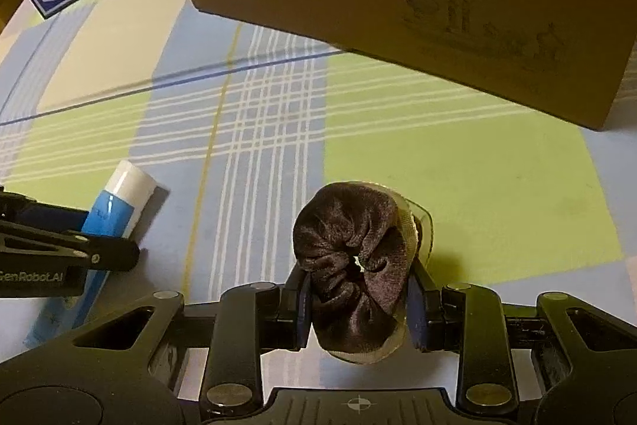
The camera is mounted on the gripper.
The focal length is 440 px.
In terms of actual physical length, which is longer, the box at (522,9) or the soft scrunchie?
box
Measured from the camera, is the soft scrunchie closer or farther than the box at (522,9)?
closer
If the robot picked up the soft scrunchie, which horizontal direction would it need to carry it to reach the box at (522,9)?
right
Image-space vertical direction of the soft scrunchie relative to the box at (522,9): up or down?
down
